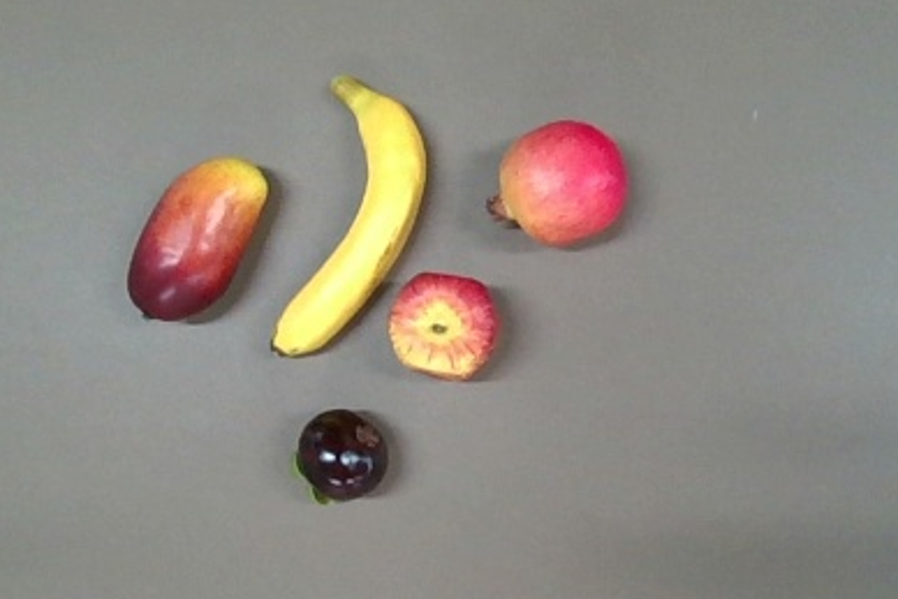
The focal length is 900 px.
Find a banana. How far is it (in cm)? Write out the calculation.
Position in the image: (369, 250)
Opposite edges: (330, 340), (387, 97)
Span in pixels = √((387 - 330)² + (340 - 97)²) = 250 px
True span ≈ 16.4 cm
Distance from the camera = focal length × true span / span in pixels = 900 × 16.4 / 250 = 59.0 cm
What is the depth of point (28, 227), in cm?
64.7
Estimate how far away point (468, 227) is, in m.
0.613
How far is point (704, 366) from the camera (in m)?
0.601
